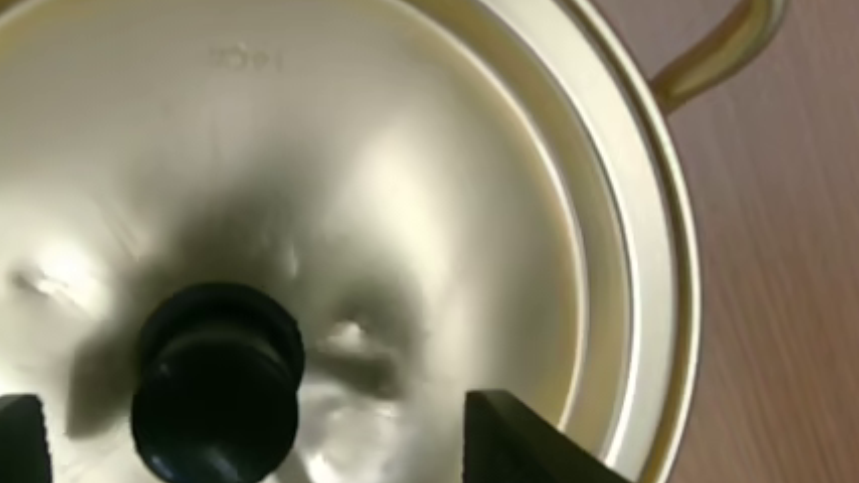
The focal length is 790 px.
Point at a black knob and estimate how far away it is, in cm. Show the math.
Location: (216, 385)
Opposite edges: (137, 380), (295, 398)
Size in pixels = sqrt((295 - 137)^2 + (398 - 380)^2) = 159 px
Physical size ≈ 2.3 cm
Depth = focal length * physical size / size in pixels = 790 * 2.3 / 159 = 11.4 cm
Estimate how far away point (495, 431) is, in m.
0.10
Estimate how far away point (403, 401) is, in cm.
14.4
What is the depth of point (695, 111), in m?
0.21
